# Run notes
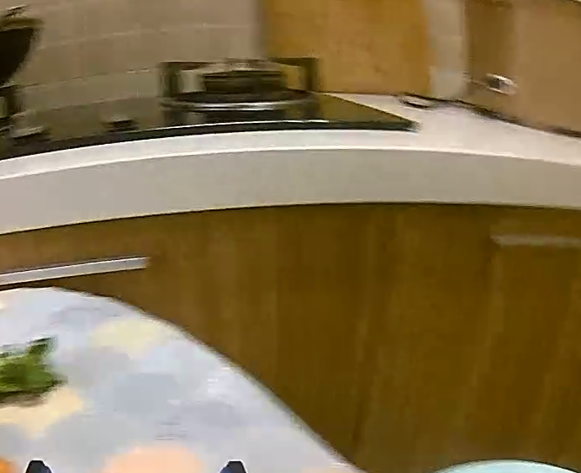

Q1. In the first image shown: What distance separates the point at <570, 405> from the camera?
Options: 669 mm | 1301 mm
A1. 669 mm

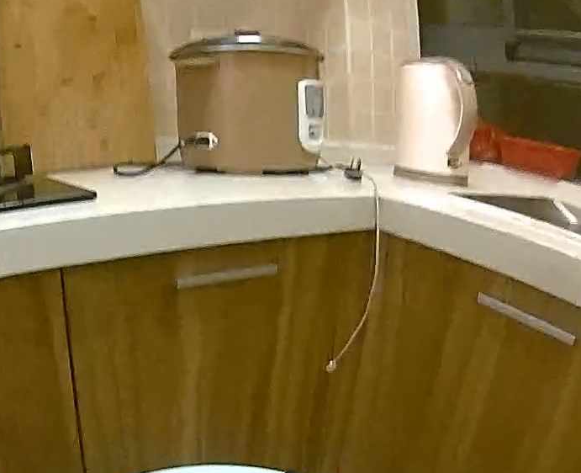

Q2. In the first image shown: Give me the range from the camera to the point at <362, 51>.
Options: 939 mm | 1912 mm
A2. 939 mm

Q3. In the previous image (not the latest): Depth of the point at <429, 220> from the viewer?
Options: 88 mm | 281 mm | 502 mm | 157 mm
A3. 502 mm

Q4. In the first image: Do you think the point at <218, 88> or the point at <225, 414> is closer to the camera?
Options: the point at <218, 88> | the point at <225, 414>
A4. the point at <225, 414>

